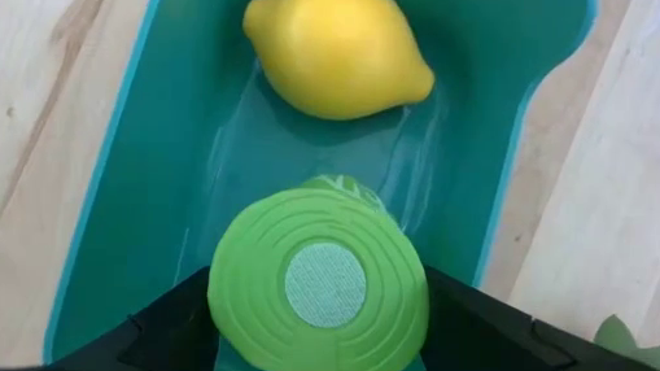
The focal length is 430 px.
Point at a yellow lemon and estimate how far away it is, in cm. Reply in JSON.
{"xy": [337, 46], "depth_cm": 11.8}
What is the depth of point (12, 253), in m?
0.159
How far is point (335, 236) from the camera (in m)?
0.091
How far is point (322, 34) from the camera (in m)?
0.117
